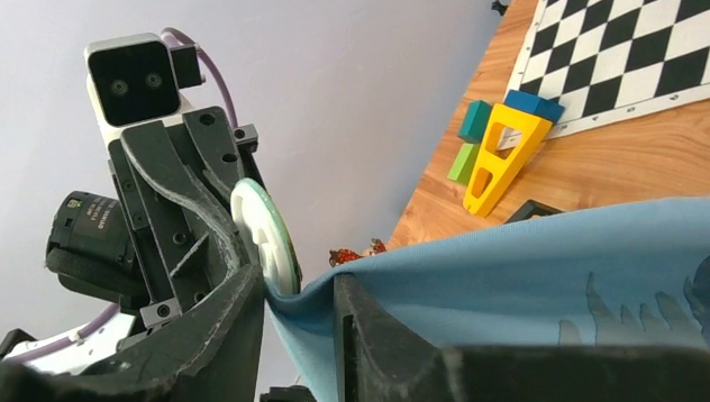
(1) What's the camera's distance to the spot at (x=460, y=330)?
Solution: 14.3 cm
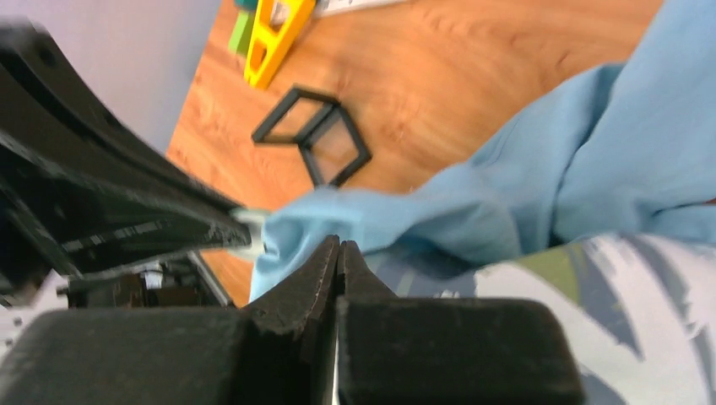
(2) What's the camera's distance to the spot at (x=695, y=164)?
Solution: 17.3 cm
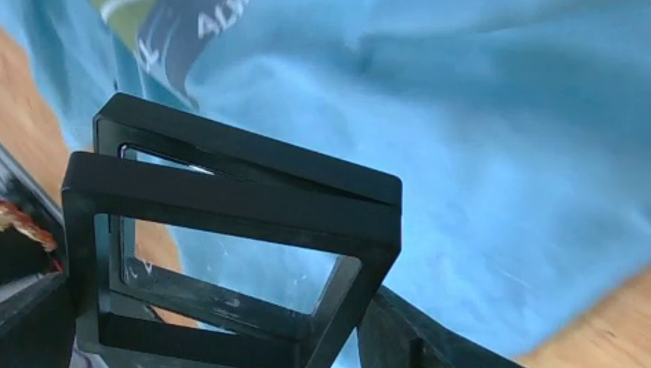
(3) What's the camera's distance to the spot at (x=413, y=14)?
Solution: 21.0 cm
